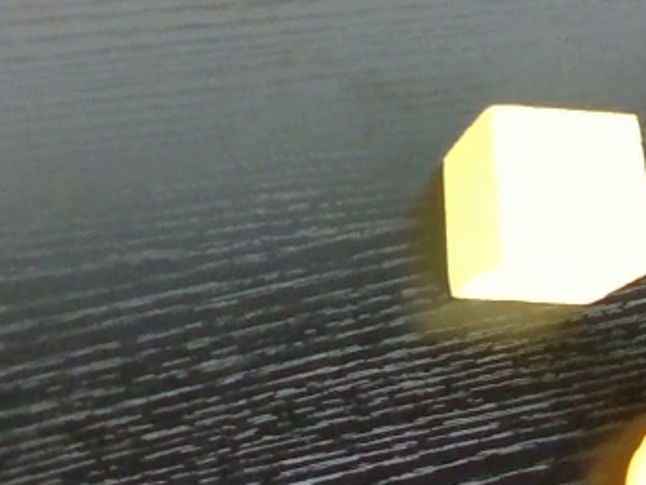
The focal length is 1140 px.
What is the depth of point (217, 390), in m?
0.259
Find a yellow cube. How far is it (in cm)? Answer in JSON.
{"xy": [546, 194], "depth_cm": 25.6}
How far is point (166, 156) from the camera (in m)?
0.280
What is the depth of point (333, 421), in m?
0.262
